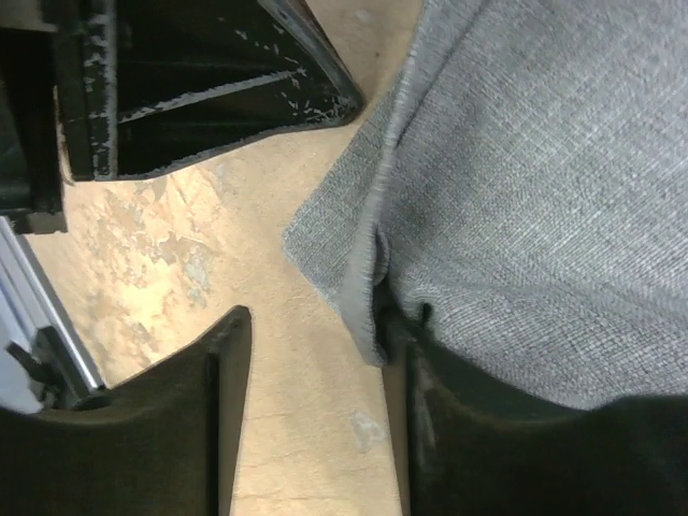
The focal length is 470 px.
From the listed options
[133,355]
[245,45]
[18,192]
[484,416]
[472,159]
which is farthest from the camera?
[133,355]

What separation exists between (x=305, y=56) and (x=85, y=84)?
0.176 ft

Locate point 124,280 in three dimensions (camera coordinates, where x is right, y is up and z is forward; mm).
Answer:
(-130, -13, 269)

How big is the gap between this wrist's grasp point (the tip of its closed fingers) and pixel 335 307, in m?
0.02

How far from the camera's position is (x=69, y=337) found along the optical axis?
0.33m

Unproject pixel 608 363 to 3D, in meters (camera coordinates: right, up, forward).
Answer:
(0.055, -0.022, 0.100)

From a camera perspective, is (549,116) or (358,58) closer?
(549,116)

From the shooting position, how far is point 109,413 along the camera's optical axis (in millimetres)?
62

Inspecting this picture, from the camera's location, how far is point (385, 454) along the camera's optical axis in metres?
0.18

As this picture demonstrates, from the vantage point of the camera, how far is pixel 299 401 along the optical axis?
0.20 metres

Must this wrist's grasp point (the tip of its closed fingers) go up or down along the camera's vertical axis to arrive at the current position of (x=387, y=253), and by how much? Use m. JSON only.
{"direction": "up", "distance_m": 0.019}

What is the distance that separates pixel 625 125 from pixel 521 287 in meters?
0.04

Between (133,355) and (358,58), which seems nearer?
(358,58)

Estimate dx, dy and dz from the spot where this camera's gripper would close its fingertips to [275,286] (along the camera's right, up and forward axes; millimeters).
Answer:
(-19, 6, 46)

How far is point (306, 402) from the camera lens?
7.79 inches

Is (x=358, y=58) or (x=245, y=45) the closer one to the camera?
(x=245, y=45)

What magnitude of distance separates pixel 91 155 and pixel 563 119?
11.3cm

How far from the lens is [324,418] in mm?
194

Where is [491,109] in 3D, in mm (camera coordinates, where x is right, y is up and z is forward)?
(40, 40, 129)

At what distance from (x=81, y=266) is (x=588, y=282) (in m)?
0.30

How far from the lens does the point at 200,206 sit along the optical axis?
8.43 inches

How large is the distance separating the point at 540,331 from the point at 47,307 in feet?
1.18

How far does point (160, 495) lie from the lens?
73mm

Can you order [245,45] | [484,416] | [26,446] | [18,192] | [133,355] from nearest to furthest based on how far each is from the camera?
[26,446] < [484,416] < [18,192] < [245,45] < [133,355]

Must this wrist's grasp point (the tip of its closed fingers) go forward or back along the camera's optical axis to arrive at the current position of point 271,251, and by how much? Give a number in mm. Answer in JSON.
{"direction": "forward", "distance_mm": 43}

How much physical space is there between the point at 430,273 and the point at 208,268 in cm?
12.3

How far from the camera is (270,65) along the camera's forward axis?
0.377 feet
